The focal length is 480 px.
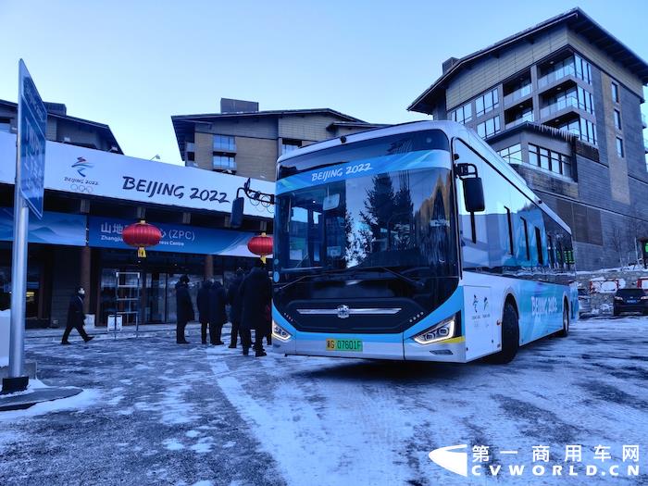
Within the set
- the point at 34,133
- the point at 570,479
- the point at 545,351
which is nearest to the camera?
the point at 570,479

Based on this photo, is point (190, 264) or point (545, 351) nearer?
point (545, 351)

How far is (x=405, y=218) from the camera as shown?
5797 mm

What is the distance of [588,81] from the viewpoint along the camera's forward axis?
43.3 metres

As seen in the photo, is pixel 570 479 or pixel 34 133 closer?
pixel 570 479

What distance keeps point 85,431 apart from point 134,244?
12296 millimetres

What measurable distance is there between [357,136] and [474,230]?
6.56 ft

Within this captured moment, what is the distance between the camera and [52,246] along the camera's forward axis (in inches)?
727

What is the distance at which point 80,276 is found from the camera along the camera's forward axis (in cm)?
1748

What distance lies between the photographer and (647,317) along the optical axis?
20125mm

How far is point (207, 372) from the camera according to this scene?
7.65 metres

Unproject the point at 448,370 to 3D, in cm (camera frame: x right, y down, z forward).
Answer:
(187, 192, 721)

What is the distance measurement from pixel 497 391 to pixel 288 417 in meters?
2.58

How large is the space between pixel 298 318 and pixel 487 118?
4588 centimetres

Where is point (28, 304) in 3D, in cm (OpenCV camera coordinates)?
(-1120, 231, 1817)

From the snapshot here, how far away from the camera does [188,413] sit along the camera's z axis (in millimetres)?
4895

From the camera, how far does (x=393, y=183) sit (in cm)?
598

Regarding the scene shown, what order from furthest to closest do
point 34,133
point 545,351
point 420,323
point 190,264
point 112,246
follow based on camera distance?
1. point 190,264
2. point 112,246
3. point 545,351
4. point 34,133
5. point 420,323

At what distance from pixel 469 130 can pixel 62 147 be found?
1444 cm

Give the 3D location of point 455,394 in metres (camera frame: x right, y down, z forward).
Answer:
(1.51, 1.74, 5.50)

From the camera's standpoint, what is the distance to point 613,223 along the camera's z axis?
44.8 meters

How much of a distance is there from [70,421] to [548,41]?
156 feet

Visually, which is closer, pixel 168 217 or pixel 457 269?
pixel 457 269
